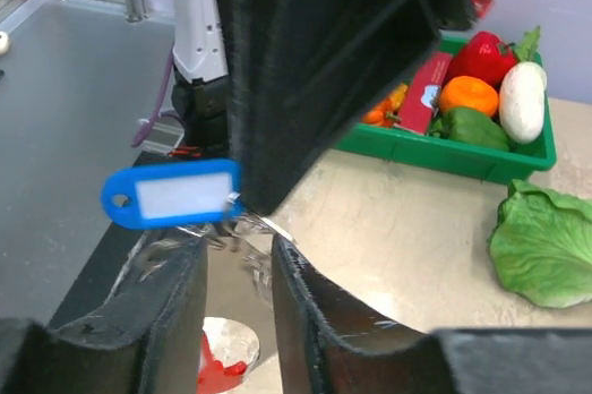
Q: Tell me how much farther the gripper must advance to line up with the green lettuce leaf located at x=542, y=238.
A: 174 millimetres.
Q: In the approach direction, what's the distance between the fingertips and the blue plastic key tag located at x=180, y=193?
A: About 7 millimetres along the axis.
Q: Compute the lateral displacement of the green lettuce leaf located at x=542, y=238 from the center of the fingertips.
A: That's 315 millimetres right.
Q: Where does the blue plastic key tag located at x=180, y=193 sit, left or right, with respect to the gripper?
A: Left, that's it.
